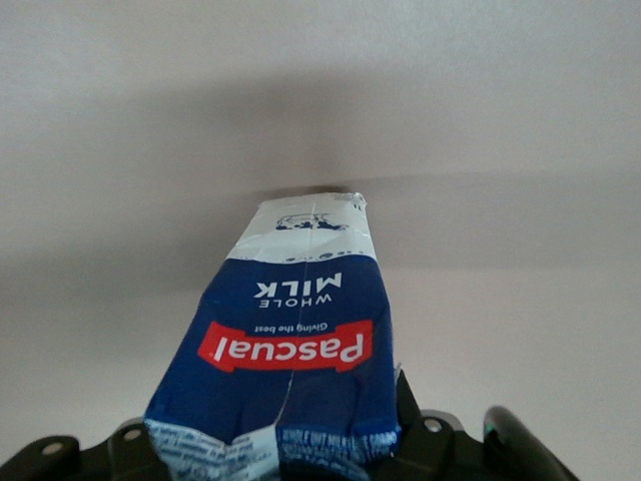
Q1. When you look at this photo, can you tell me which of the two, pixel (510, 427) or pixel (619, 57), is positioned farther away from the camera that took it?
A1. pixel (619, 57)

